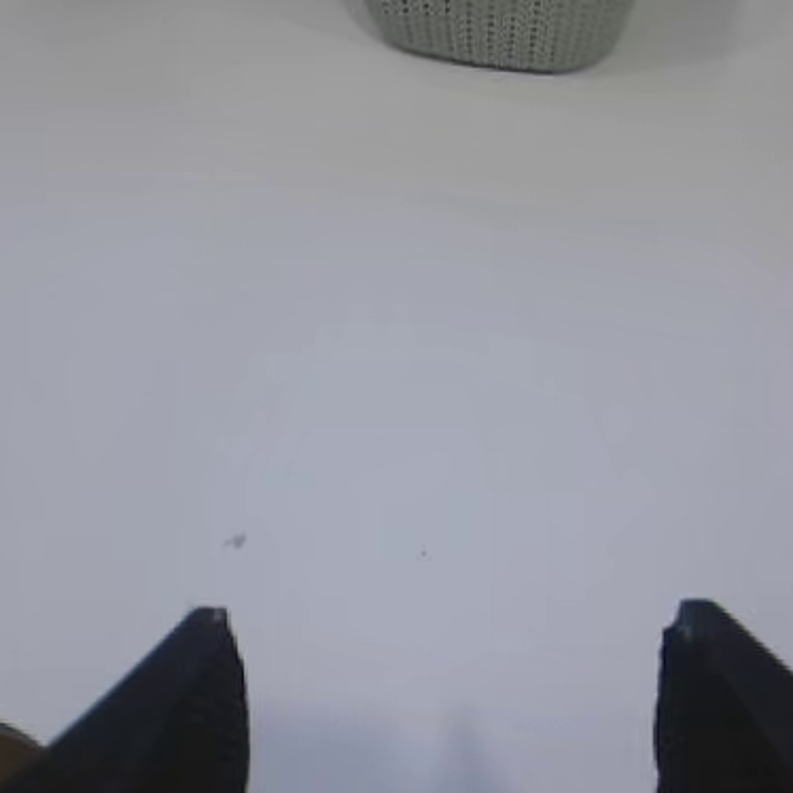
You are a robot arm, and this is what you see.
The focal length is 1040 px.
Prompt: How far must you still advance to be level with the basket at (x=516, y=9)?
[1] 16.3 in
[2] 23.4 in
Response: [1] 16.3 in

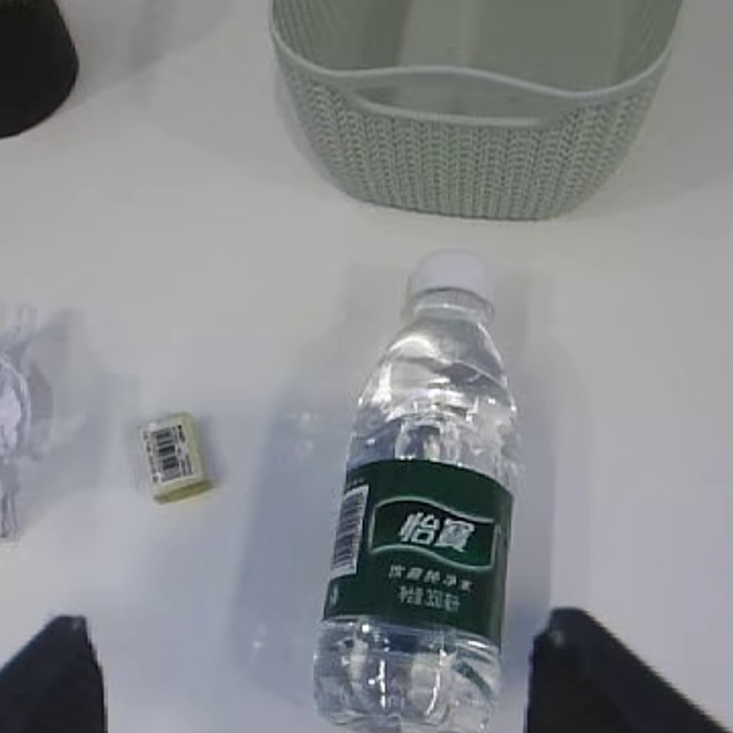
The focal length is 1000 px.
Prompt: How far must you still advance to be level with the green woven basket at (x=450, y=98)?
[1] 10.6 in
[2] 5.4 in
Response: [1] 10.6 in

